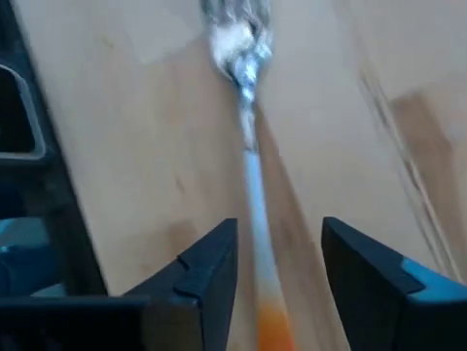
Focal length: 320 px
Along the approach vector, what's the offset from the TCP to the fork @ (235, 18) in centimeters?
5.1 centimeters from the fingertips.
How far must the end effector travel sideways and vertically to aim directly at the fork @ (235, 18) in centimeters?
Needs 1.8 centimeters to the left and 7.1 centimeters up to point at the fork @ (235, 18).
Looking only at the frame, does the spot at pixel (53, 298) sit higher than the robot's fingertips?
No.
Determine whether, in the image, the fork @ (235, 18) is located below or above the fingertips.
The fork @ (235, 18) appears above the fingertips in the image.
